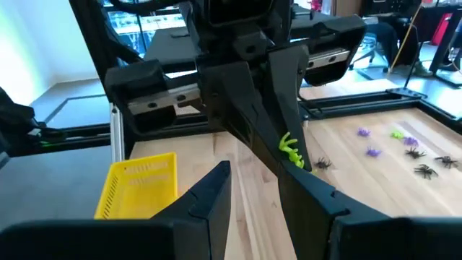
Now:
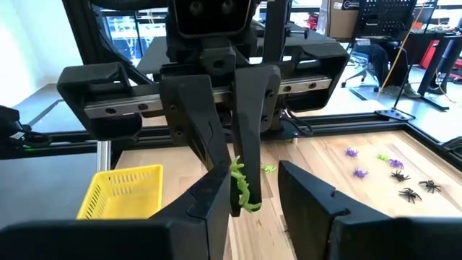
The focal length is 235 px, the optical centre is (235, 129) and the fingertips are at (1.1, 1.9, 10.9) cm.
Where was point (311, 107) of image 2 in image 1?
[330, 79]
